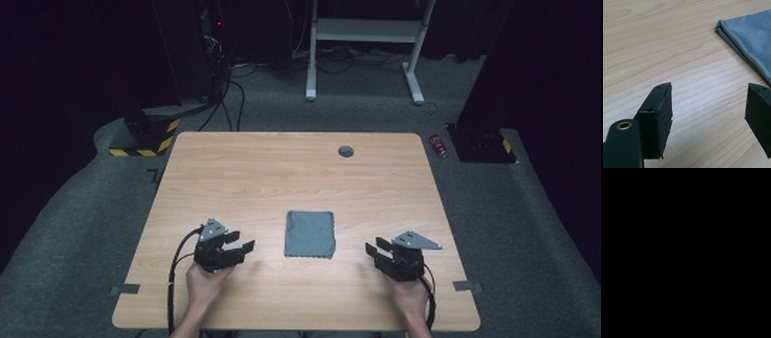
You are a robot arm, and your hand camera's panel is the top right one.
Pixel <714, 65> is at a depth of 18.3 centimeters.
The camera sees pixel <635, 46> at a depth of 18.3 centimeters.
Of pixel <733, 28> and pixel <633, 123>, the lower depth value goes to pixel <633, 123>.
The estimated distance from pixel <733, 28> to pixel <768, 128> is 17.3 centimeters.
